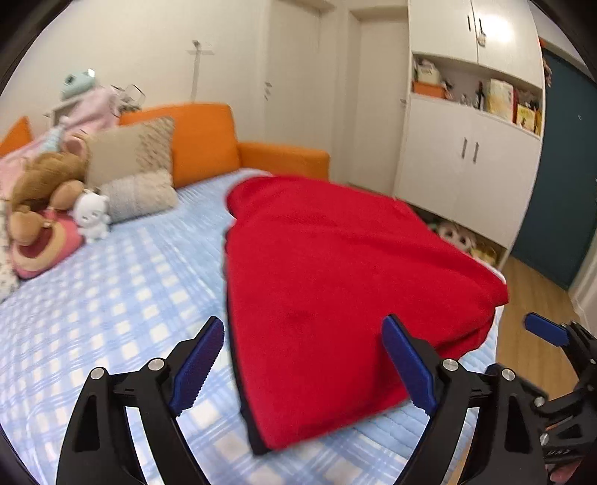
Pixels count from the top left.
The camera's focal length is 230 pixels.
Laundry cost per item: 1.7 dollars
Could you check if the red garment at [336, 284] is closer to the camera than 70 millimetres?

No.

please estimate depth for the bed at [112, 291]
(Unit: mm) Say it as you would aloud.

Three hundred twenty-seven millimetres.

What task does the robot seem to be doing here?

It seems to be folding or handling a piece of fabric on a bed.

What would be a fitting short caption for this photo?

Robot grippers over cloth on a bed

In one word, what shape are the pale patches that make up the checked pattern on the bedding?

Square

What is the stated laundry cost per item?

1.7 dollars

